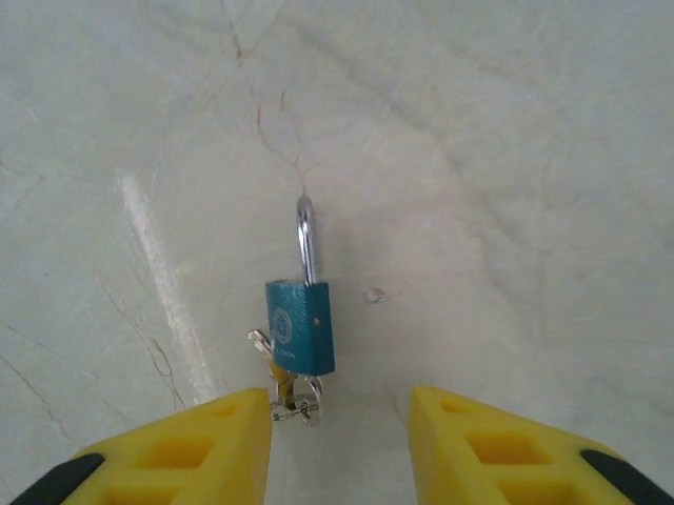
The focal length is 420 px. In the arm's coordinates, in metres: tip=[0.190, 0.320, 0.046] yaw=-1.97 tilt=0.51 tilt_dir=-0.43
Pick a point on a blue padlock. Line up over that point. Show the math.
Blue padlock: pixel (300, 326)
Where the gripper would land: (336, 373)
Offset right in the picture ~ -0.010 m
Offset up in the picture ~ 0.016 m
Picture right, in the arm's axes = (cos(yaw), sin(yaw)) = (cos(-1.97), sin(-1.97)) = (-0.389, -0.921)
Picture up, in the arm's axes = (-sin(yaw), cos(yaw)) = (0.921, -0.389)
Move = offset right * picture right + offset up * picture up = -0.010 * (-0.389, -0.921) + 0.016 * (0.921, -0.389) = (0.019, 0.003) m
New position = tip + move = (0.190, 0.320) + (0.019, 0.003) = (0.209, 0.323) m
Length of the move = sqrt(0.019**2 + 0.003**2) = 0.019 m
Lined up to begin with (within 0.02 m)? 0.019 < 0.02, so yes
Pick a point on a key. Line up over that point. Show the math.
Key: pixel (278, 377)
Where the gripper would land: (336, 373)
Offset right in the picture ~ -0.018 m
Offset up in the picture ~ 0.000 m
Picture right, in the arm's axes = (cos(yaw), sin(yaw)) = (cos(-1.97), sin(-1.97)) = (-0.389, -0.921)
Picture up, in the arm's axes = (-sin(yaw), cos(yaw)) = (0.921, -0.389)
Move = offset right * picture right + offset up * picture up = -0.018 * (-0.389, -0.921) + 0.000 * (0.921, -0.389) = (0.007, 0.017) m
New position = tip + move = (0.190, 0.320) + (0.007, 0.017) = (0.197, 0.337) m
Length of the move = sqrt(0.007**2 + 0.017**2) = 0.018 m
Lined up to begin with (within 0.02 m)? 0.018 < 0.02, so yes
